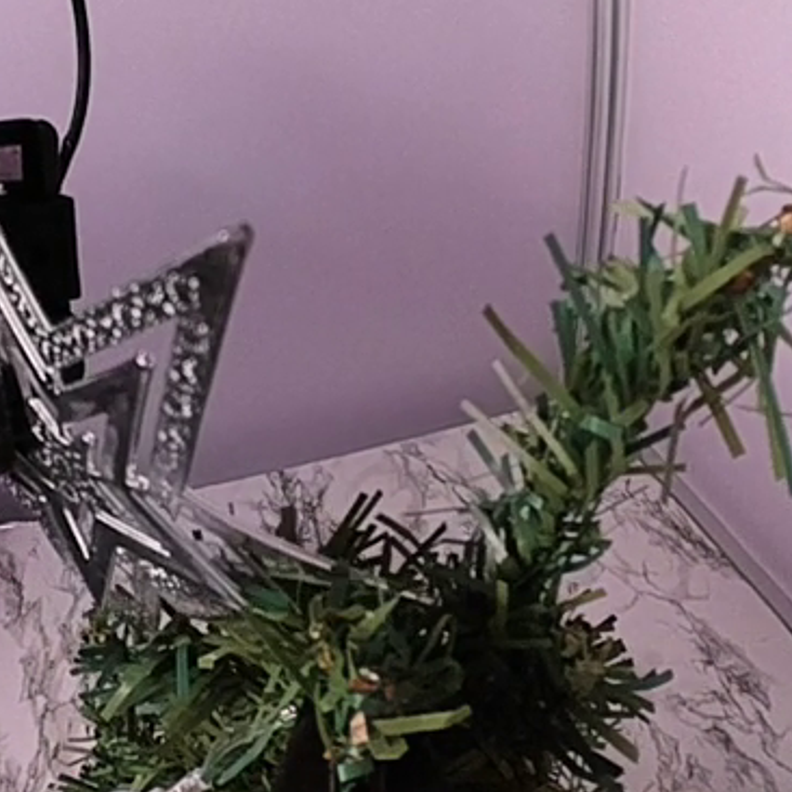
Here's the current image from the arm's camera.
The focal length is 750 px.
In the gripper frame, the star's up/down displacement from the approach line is 3.7 centimeters up.
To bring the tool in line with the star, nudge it left.
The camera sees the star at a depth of 8.3 centimeters.
